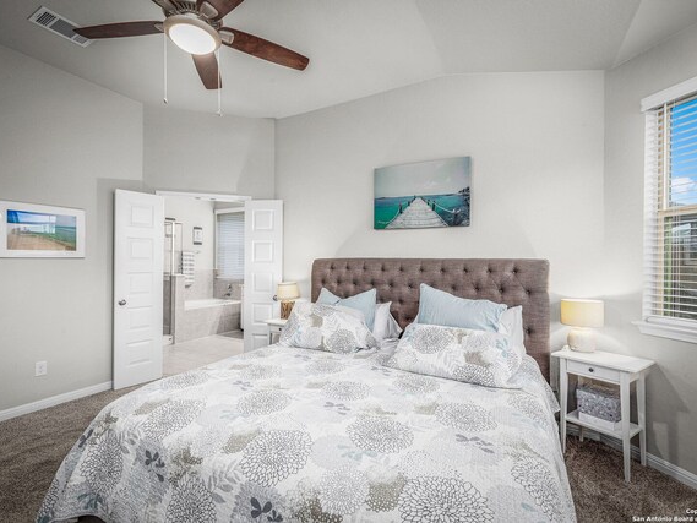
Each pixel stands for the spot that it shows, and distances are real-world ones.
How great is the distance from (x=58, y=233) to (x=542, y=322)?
4177mm

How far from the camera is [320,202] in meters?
4.02

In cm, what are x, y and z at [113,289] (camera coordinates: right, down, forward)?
(-242, 29, 367)

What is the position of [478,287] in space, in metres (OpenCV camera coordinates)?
(1.06, 0.21, 2.96)

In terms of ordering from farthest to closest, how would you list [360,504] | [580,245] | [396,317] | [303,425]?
[396,317]
[580,245]
[303,425]
[360,504]

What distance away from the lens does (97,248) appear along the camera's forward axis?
139 inches

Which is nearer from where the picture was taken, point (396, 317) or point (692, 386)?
point (692, 386)

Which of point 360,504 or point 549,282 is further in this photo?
point 549,282

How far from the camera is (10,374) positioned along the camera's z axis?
2955 mm

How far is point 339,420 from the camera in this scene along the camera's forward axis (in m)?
1.49

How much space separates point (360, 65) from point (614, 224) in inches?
92.1

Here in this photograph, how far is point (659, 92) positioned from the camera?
7.69 feet

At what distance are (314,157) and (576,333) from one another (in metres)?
3.03

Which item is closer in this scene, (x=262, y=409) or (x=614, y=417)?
(x=262, y=409)

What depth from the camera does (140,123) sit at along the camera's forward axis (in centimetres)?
386

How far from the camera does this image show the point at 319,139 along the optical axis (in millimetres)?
4032

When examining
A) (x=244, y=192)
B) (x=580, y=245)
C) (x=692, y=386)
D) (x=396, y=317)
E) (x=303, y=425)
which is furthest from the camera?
(x=244, y=192)

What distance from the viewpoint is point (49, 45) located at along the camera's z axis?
286 centimetres

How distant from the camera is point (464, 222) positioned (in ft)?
10.3

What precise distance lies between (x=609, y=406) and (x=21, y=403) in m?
4.53

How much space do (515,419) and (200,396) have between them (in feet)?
4.68

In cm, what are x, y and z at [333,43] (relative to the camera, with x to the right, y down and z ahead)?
(-11, -166, 273)

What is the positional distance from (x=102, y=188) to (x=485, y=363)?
3802 mm
